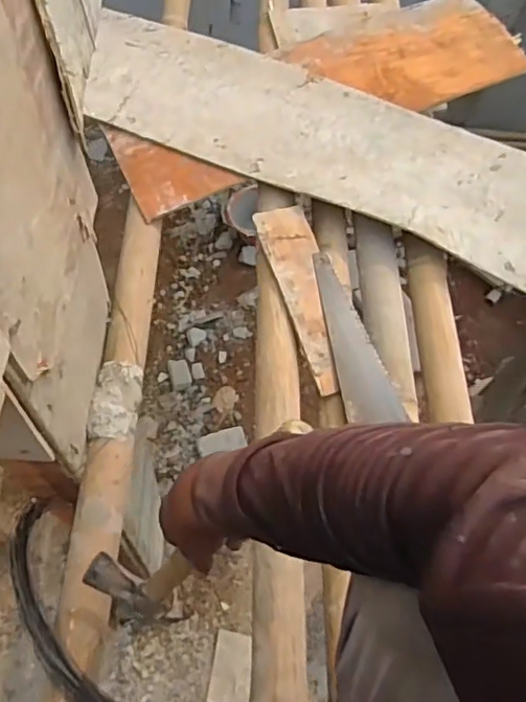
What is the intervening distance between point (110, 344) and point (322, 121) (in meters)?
0.503

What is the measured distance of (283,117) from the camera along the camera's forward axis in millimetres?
986

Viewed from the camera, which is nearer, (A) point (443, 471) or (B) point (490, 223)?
(A) point (443, 471)

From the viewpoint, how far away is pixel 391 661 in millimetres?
376

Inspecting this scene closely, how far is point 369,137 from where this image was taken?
96.5cm

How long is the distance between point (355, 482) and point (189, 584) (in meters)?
2.213

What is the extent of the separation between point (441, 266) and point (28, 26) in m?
0.658

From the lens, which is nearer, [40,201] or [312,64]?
[40,201]

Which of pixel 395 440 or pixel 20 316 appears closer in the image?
pixel 395 440

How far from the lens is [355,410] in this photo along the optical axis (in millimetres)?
803

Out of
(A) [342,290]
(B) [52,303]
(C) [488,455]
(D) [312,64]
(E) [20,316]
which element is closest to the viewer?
(C) [488,455]

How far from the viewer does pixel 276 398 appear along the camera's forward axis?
815 mm

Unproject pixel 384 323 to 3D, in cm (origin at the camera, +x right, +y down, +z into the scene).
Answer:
(16.8, -4.4, 86.5)

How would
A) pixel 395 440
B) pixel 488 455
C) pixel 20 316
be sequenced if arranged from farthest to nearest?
pixel 20 316 → pixel 395 440 → pixel 488 455

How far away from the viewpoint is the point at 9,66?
1.365ft

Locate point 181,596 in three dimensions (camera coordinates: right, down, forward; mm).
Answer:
(-318, 911, 2386)

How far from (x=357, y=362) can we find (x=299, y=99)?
479 millimetres

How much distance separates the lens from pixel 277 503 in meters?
0.424

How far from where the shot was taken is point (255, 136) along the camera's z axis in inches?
38.23

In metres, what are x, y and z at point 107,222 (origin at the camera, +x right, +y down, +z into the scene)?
(-0.305, -0.256, 1.142)

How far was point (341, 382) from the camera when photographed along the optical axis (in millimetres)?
821

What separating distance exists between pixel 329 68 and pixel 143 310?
1.856ft

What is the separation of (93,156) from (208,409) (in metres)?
1.754
